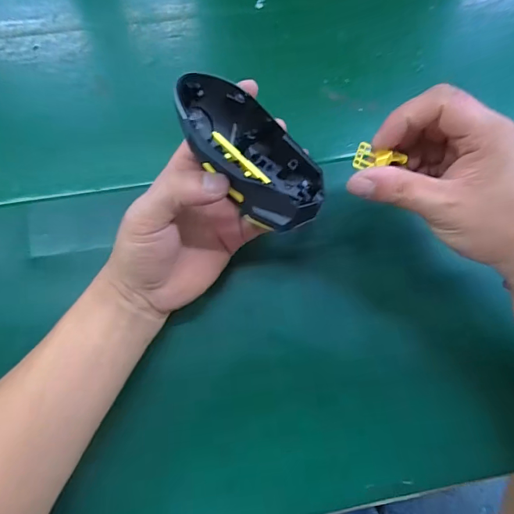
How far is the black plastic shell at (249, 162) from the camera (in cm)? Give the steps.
Edge pixels: (179, 78), (308, 221)
Physical span ≈ 13.0 cm
Span in pixels = √((308 - 179)² + (221 - 78)²) = 193 px
Focal length ≈ 380 px
Distance = focal length · physical span / span in pixels = 380 · 13.0 / 193 = 25.6 cm
